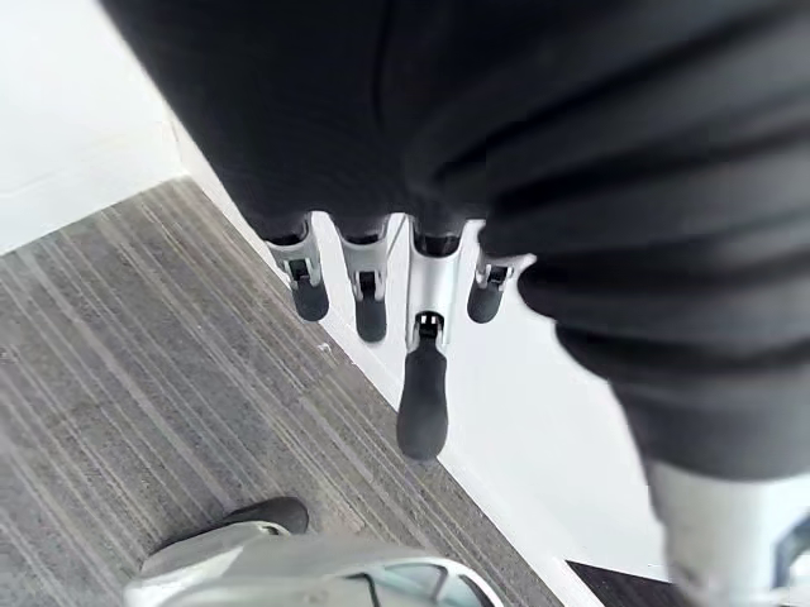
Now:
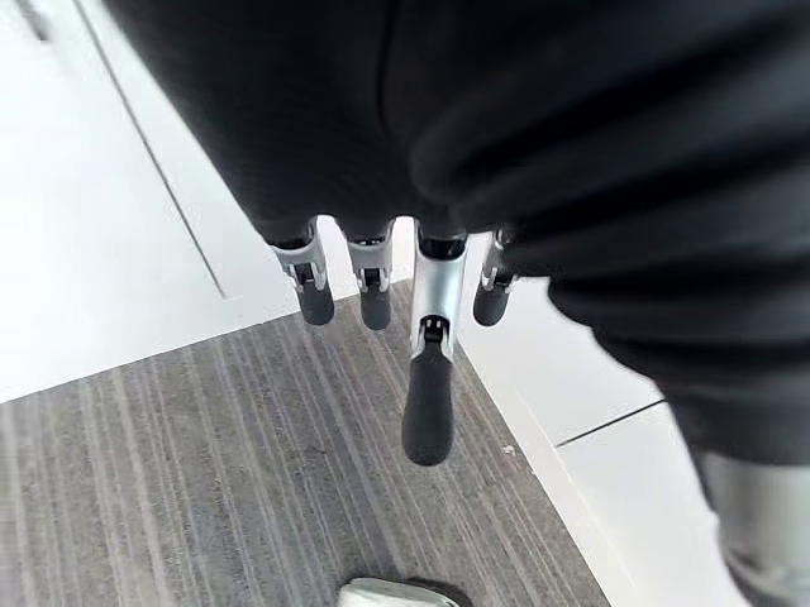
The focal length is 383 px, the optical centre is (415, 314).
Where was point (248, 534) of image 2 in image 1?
[20, 519]
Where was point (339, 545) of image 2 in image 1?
[143, 498]
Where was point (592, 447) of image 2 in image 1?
hidden
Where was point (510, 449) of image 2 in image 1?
[326, 346]
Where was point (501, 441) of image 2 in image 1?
[315, 340]
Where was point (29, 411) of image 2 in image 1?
out of view
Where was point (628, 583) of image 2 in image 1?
hidden
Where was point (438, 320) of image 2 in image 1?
moved
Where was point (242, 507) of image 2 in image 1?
[3, 493]
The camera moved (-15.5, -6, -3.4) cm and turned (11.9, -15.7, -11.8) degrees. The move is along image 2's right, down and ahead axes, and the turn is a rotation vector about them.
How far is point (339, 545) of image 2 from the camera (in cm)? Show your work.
Same point in image 1: (143, 498)
Lens distortion: small
Without the rotation = (143, 498) rotated by (-11.9, 15.7, 11.8) degrees = (223, 519)
Disparity in x = 223 - 339 = -116 px
Pixels from centre = 223 - 415 = -192 px
Depth = (focal length · move right - pixels from centre · move ahead) / disparity = (383 · (-15.5) - (-192) · (-3.4)) / (-116) = (-5936.5 - 652.8) / (-116) = -6589.3 / (-116) = 56.8 cm
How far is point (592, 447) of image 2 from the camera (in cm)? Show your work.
Same point in image 1: hidden, so can't triangulate
Depth by eye ≈ 49.4 cm
